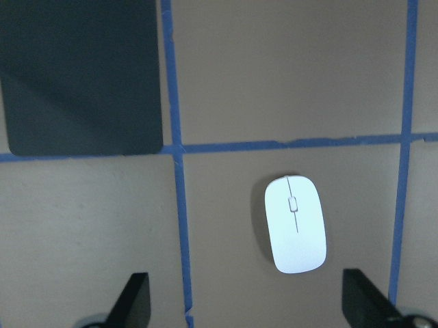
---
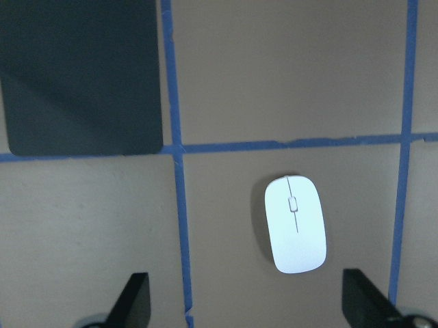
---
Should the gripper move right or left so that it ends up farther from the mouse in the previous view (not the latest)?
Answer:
left
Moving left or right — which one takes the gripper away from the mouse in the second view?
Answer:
left
